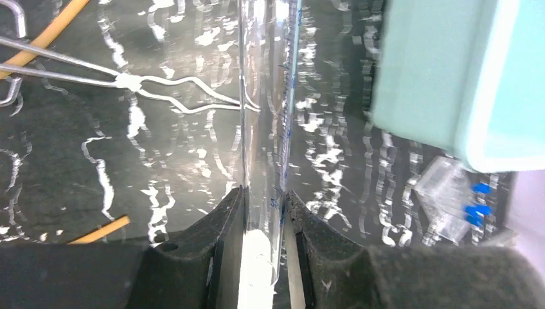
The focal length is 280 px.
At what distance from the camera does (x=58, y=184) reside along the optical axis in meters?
0.23

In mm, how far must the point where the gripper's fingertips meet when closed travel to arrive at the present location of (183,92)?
154

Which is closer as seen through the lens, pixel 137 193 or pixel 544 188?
pixel 137 193

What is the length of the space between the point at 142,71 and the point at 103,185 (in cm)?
10.8

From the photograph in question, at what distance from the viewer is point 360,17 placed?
322mm

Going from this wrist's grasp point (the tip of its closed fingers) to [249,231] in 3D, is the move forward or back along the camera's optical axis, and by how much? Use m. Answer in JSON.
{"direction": "back", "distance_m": 0.019}

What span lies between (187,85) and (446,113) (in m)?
0.25

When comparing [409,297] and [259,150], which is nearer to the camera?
[409,297]

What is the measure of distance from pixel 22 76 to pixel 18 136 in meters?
0.05

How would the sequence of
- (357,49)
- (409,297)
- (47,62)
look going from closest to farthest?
(409,297)
(47,62)
(357,49)

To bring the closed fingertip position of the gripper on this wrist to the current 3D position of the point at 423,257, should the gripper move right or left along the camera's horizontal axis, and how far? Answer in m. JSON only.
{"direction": "right", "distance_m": 0.021}

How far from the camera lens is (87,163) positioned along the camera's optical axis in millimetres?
239

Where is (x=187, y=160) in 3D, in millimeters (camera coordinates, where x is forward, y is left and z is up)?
(276, 80, -3)

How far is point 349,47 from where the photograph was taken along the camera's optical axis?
1.071 ft

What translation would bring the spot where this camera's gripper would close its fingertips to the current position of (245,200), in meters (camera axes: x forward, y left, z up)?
(-0.024, 0.008, -0.002)

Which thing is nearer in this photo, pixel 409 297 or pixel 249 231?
pixel 409 297

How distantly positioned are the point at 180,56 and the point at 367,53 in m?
0.22

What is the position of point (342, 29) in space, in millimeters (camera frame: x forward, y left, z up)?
(316, -86, 146)

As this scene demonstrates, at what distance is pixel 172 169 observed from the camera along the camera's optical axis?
27.2 cm

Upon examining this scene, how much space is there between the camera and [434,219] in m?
0.49

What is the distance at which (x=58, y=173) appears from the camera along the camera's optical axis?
23.1 cm

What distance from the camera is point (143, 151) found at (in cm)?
25.6

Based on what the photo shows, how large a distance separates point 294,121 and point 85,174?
212 mm

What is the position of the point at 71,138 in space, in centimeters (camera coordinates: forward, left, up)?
(22.9, 16.4, 1.5)

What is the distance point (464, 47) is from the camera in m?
0.24

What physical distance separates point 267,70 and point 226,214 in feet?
0.18

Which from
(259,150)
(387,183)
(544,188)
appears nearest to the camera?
(259,150)
